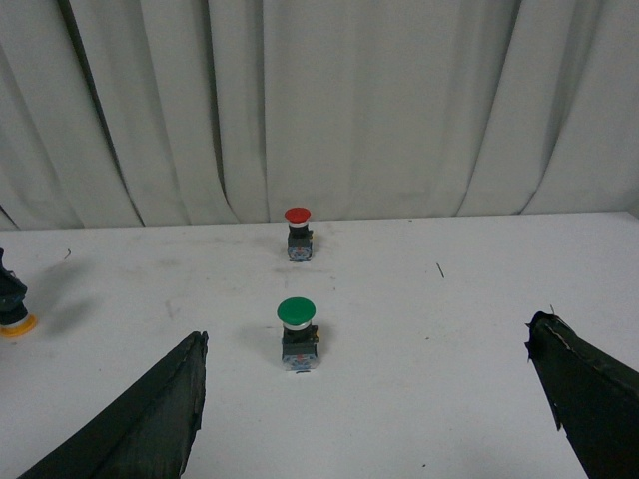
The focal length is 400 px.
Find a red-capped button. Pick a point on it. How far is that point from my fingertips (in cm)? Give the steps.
Where the fingertips would meet: pixel (351, 333), depth: about 10.0 cm
Red-capped button: pixel (296, 215), depth: about 57.7 cm
Ahead = object depth - fingertip depth = 57.7 - 10.0 = 47.7 cm
Right of the fingertips: about -4.3 cm
Down from the fingertips: about -6.5 cm
Straight-line distance = sqrt(ahead^2 + right^2 + down^2) = sqrt(47.7^2 + (-4.3)^2 + (-6.5)^2) = 48.3 cm
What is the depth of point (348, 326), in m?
0.482
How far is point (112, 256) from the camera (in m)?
0.635
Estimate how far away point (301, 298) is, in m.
0.407
